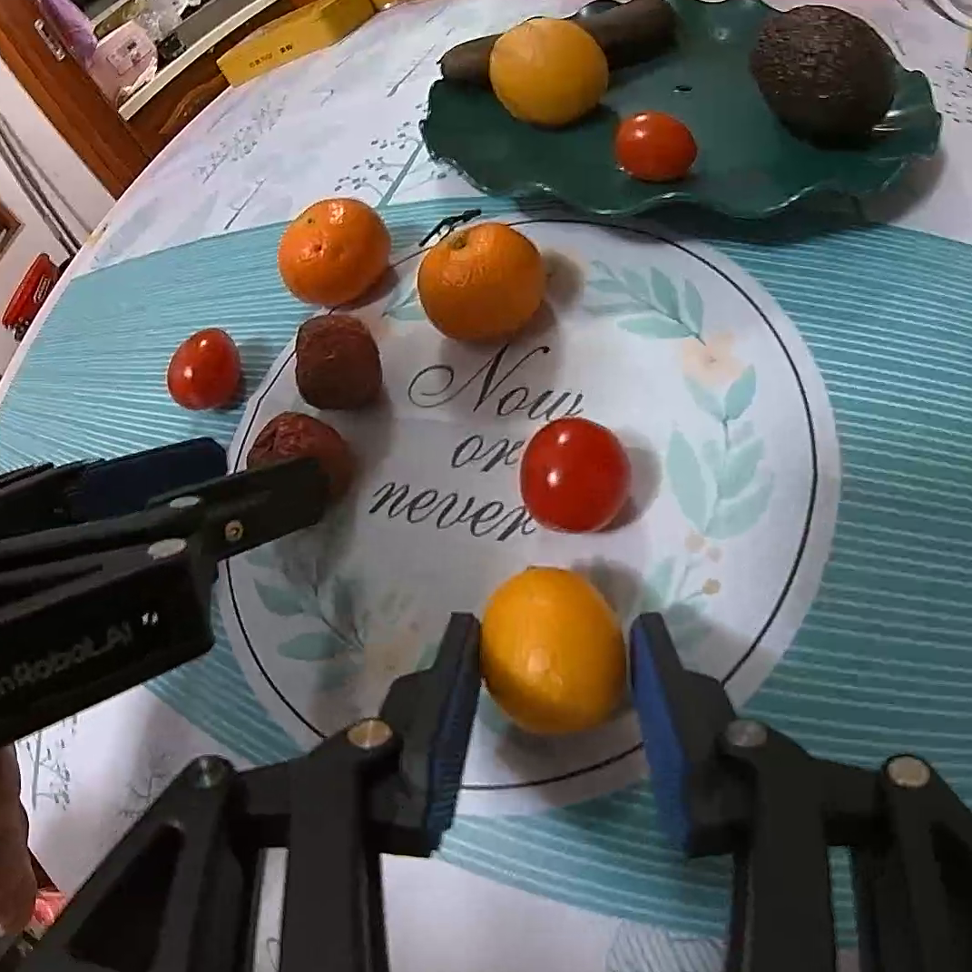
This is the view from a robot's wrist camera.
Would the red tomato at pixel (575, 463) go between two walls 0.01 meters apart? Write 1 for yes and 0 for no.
0

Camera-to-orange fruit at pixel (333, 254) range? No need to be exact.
0.17 meters, roughly.

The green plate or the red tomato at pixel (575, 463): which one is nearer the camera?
the red tomato

